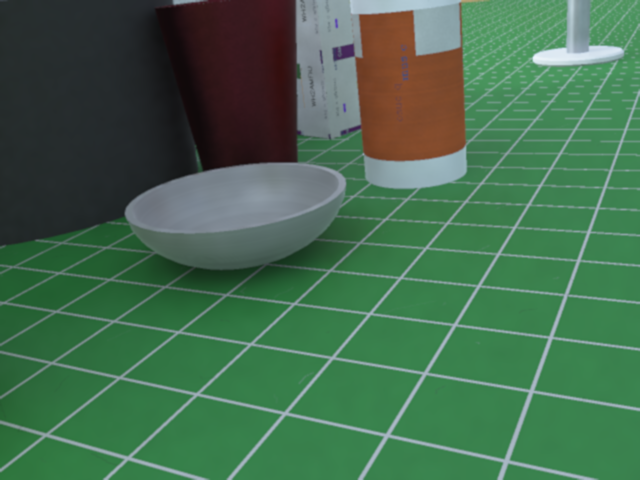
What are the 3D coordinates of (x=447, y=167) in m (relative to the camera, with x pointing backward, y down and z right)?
(-0.364, -0.038, 0.067)

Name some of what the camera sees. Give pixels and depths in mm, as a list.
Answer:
- bowl [238,207]: 336 mm

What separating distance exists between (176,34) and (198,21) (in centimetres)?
1.7

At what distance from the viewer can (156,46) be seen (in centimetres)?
37.8

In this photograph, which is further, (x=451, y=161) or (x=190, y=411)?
(x=451, y=161)

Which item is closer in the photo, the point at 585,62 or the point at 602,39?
the point at 585,62

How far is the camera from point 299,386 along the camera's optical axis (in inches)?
7.89

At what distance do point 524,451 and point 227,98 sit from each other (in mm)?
251

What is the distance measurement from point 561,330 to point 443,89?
0.562ft

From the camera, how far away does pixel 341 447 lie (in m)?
0.173

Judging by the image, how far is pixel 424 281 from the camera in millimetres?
257

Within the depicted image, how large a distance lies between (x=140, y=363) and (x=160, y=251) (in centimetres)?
6.1

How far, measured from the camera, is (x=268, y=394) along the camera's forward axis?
0.198 metres

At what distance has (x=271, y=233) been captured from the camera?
0.259 m

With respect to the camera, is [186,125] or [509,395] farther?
[186,125]

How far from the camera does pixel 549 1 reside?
1.512 m

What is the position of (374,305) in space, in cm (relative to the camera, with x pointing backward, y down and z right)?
(-24.3, 2.3, 1.9)

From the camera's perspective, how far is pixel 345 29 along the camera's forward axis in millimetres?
480
